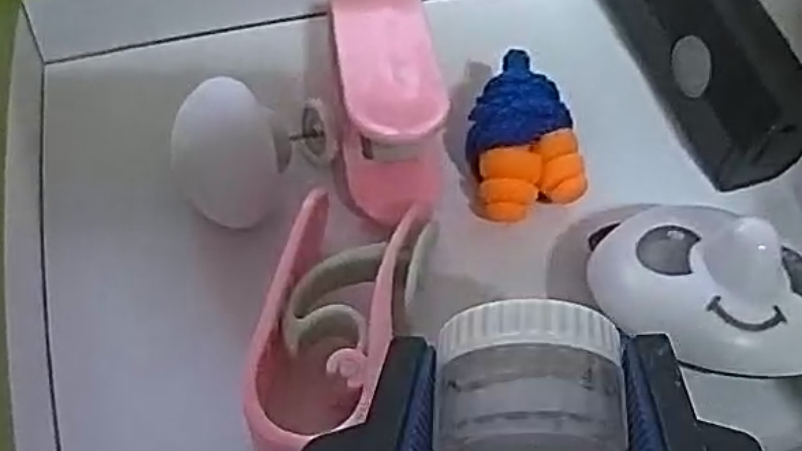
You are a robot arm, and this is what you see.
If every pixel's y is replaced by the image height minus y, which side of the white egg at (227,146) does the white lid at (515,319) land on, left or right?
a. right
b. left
a

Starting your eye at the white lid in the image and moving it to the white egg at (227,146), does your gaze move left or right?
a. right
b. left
b

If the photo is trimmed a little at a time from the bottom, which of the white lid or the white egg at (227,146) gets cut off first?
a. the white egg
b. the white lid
b

